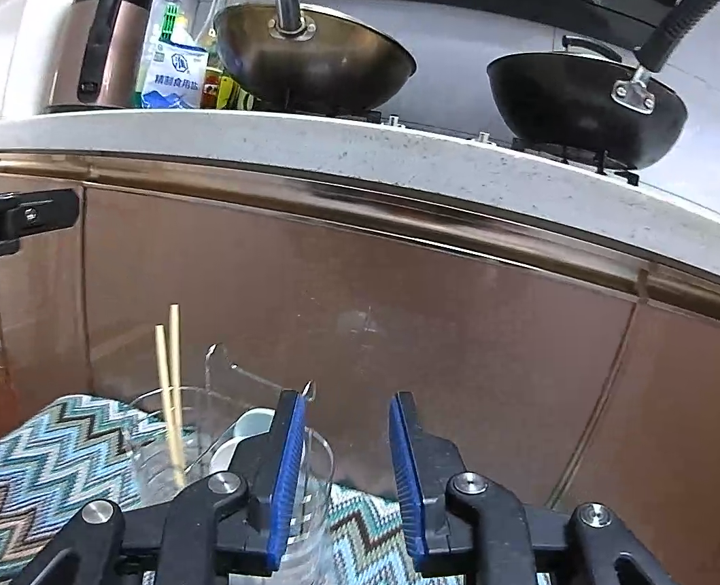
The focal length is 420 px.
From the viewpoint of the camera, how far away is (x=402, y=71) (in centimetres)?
55.3

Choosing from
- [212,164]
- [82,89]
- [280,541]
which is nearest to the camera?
[280,541]

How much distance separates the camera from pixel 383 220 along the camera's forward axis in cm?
32.2

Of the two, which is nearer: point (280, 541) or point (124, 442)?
point (280, 541)

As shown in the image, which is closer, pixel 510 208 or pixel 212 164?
pixel 510 208

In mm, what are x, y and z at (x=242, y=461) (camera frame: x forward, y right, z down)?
(87, -26, 38)

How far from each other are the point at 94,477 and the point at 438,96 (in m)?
0.886

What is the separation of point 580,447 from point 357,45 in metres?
0.533

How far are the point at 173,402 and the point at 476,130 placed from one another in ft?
2.566

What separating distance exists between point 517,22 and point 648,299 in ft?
2.443

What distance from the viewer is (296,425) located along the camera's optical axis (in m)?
0.104

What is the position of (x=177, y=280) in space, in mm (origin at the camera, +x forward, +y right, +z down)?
(386, -179, -12)

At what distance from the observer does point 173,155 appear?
35.5cm

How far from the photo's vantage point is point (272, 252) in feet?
1.158

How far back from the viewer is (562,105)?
0.458 meters

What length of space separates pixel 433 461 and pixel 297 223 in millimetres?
280

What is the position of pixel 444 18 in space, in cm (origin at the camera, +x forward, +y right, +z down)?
(76.2, 18.9, -59.8)

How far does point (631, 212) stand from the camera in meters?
0.265

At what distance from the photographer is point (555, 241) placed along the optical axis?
0.964 ft

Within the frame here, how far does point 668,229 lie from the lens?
0.259m

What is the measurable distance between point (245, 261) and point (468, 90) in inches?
26.73

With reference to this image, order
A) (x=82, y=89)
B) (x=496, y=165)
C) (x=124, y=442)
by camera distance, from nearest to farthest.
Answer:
(x=496, y=165) < (x=124, y=442) < (x=82, y=89)

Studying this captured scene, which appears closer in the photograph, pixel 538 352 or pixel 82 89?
pixel 538 352
